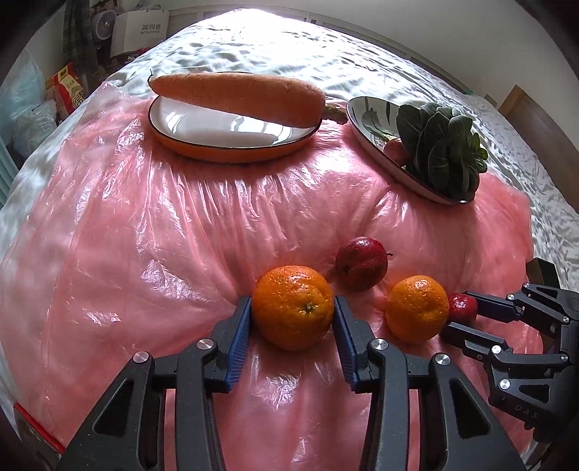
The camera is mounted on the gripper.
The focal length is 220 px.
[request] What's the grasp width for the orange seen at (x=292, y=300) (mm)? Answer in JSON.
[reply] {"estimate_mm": 40}
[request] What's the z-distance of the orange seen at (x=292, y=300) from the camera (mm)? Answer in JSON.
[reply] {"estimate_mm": 98}
